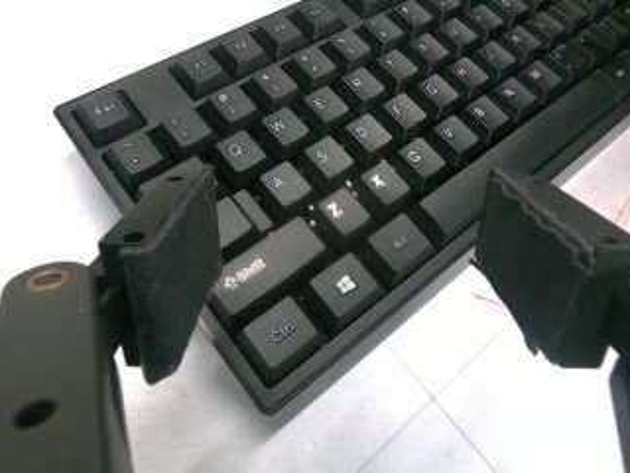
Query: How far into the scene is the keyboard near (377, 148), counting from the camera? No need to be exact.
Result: 15 cm
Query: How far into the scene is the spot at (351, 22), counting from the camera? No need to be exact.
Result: 18 cm
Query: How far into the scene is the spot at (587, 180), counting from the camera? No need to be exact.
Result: 18 cm
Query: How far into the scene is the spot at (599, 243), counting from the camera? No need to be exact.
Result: 7 cm
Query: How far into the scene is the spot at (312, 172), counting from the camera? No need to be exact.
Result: 15 cm
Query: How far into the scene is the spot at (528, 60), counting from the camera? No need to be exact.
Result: 19 cm
